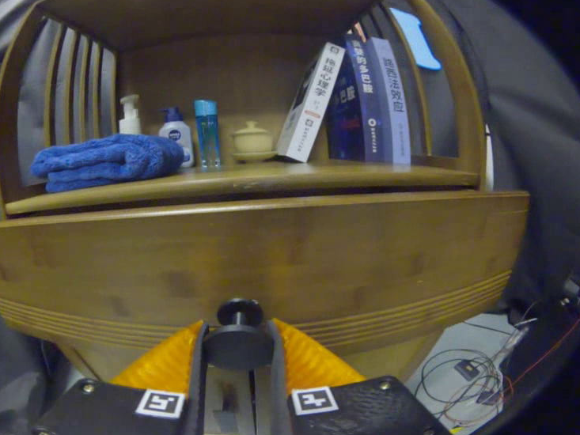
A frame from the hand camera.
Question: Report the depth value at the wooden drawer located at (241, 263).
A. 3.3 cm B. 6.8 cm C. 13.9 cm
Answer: C. 13.9 cm

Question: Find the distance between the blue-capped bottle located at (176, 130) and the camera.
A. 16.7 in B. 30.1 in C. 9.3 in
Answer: A. 16.7 in

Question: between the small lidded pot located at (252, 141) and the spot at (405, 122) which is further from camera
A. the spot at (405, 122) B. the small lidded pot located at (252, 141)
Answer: B. the small lidded pot located at (252, 141)

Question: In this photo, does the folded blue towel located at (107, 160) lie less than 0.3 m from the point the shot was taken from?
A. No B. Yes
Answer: B. Yes

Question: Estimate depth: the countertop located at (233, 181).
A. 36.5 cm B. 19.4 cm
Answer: B. 19.4 cm

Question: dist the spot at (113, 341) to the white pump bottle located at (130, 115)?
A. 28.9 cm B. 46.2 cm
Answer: B. 46.2 cm

